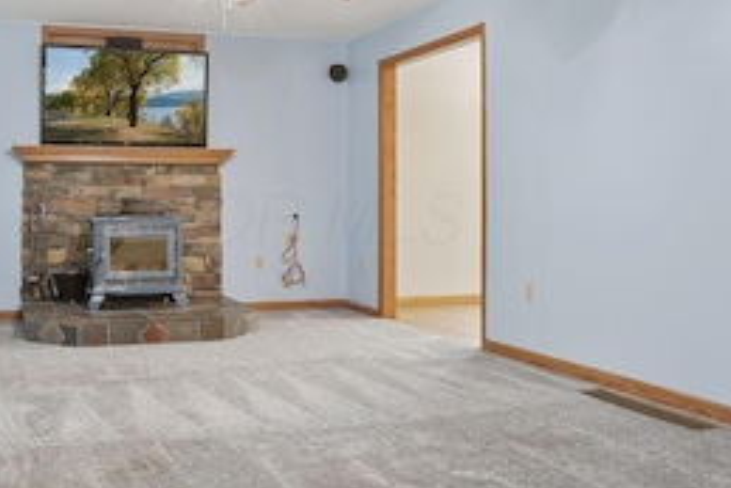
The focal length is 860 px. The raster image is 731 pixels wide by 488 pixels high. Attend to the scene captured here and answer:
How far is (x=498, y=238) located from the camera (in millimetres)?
5310

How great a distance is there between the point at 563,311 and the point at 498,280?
64 cm

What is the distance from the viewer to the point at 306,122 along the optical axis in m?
7.28

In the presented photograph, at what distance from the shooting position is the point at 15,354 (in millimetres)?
5010

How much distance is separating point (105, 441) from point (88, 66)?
161 inches

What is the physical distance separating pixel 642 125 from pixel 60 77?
14.3 ft

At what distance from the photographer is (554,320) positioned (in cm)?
482

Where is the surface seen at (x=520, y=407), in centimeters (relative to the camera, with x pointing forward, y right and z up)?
(392, 67, -72)

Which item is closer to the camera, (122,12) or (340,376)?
(340,376)

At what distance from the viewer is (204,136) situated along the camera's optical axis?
273 inches

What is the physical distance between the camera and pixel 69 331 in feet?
17.8

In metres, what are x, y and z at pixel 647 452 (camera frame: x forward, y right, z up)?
(3.27, 1.01, -0.76)

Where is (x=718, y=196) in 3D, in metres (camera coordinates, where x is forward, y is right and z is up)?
(3.81, 1.48, 0.21)

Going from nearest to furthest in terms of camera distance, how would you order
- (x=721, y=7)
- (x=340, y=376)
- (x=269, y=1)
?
(x=721, y=7) < (x=340, y=376) < (x=269, y=1)

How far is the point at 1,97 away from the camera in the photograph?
629 centimetres

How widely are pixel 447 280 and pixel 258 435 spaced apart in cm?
473

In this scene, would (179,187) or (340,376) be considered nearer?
(340,376)

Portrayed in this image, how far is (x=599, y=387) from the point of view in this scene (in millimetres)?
4384

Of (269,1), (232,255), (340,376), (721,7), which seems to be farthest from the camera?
(232,255)

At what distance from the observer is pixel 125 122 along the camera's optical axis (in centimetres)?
664

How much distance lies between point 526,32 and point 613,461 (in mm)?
2722

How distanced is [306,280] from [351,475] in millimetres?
4519
